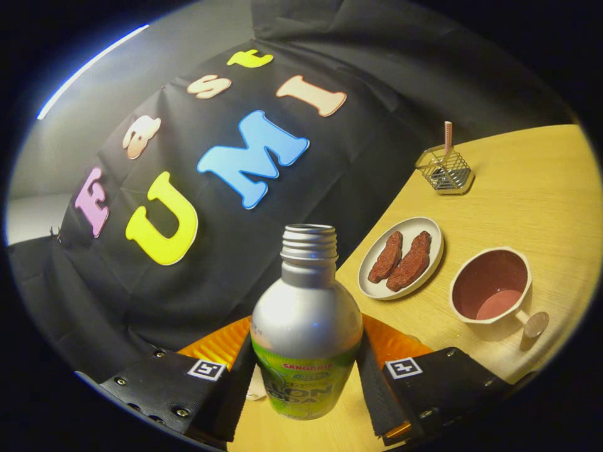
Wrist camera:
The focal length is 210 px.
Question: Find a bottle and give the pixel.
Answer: [306, 326]

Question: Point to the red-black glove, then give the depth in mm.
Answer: Not visible.

